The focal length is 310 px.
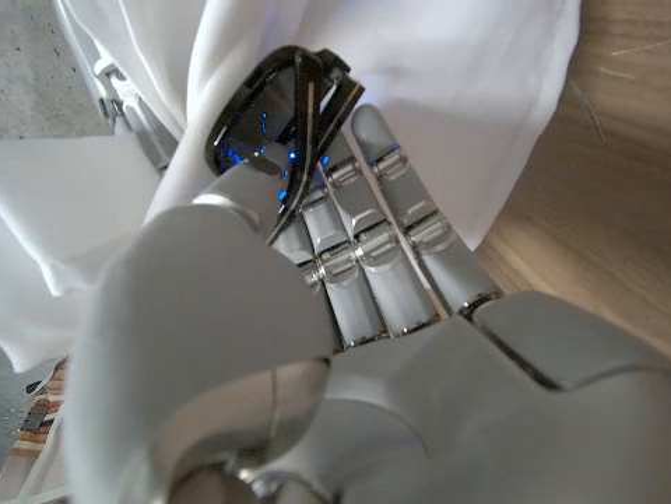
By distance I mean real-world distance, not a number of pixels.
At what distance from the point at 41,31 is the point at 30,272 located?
2.172 feet

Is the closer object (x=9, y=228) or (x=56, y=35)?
(x=9, y=228)

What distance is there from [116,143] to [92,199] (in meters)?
0.030

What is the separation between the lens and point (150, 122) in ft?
0.451

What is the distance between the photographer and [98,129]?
615 millimetres

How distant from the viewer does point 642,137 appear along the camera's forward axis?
0.157 metres

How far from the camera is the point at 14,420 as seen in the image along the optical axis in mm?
986

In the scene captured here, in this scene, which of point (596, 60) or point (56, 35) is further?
point (56, 35)

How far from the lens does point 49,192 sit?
108mm

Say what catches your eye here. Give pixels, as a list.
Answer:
- dark-framed glasses (292, 104)

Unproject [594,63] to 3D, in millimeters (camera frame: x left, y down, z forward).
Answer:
(-135, -90, 170)

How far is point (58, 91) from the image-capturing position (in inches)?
22.28

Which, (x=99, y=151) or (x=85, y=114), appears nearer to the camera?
(x=99, y=151)

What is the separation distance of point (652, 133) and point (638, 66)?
2.9 cm

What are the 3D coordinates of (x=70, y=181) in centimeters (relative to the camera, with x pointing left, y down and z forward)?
(10.0, -2.4, 11.4)

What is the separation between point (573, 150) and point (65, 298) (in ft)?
0.878

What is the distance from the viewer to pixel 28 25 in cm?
50.9

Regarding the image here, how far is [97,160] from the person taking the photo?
0.125m
